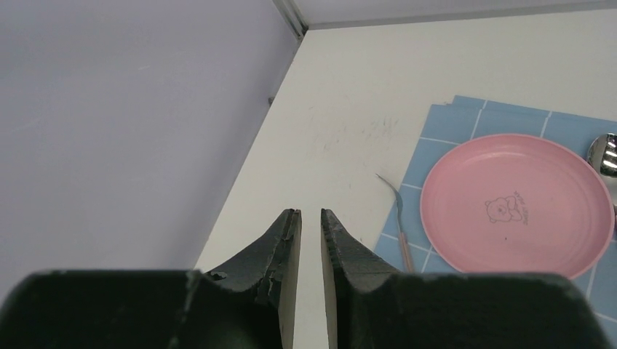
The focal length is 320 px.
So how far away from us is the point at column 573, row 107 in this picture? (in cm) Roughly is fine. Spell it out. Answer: Forty-three centimetres.
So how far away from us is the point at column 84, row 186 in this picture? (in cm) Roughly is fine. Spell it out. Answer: Forty-seven centimetres.
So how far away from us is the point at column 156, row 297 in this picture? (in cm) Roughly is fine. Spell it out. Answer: Three centimetres.
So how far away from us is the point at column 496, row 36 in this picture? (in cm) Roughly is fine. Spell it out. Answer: Fifty-two centimetres.
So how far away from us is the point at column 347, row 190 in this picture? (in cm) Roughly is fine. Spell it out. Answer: Fifty-three centimetres.
